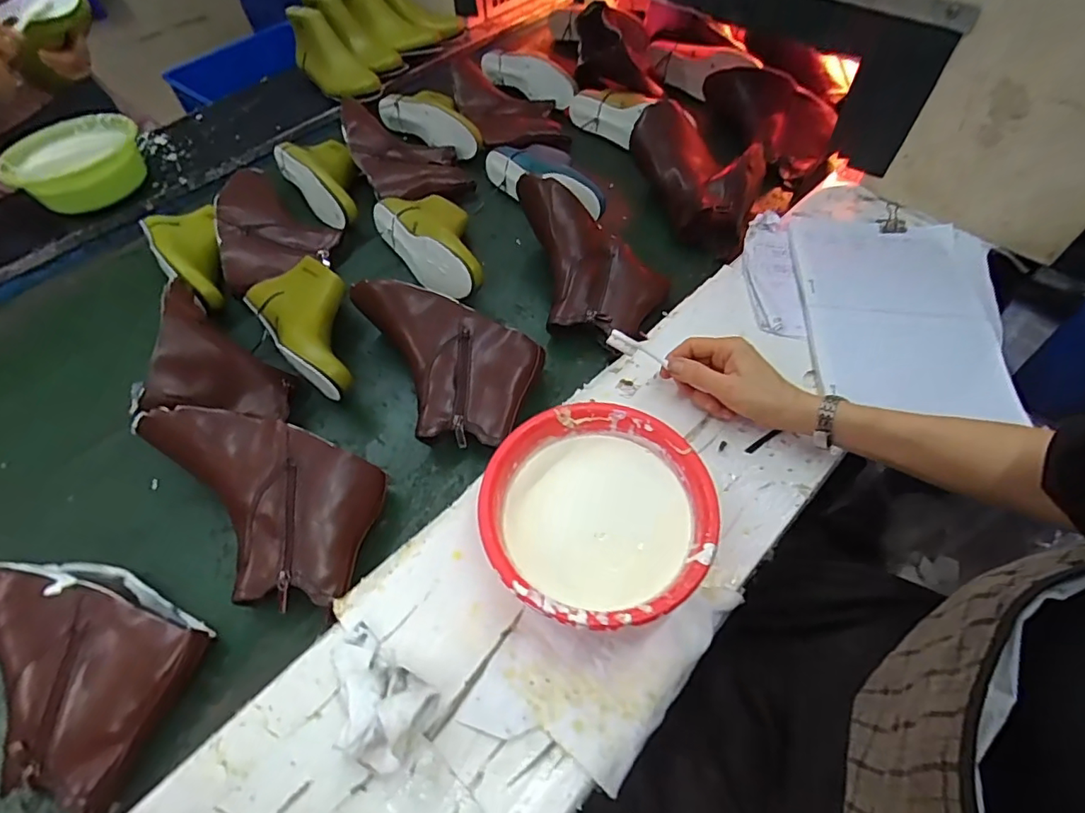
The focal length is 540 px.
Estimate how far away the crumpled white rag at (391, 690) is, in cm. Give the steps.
Endpoints: (332, 651), (422, 732)
Actual size ~ 9.2 cm
Size in pixels = sqrt((422 - 332)**2 + (732 - 651)**2) = 121 px
Distance from the camera = focal length * actual size / size in pixels = 540 * 9.2 / 121 = 41.1 cm
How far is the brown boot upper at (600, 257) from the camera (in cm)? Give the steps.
Endpoints: (517, 181), (657, 310)
Actual size ~ 23.8 cm
Size in pixels = sqrt((657 - 517)**2 + (310 - 181)**2) = 190 px
Distance from the camera = focal length * actual size / size in pixels = 540 * 23.8 / 190 = 67.6 cm
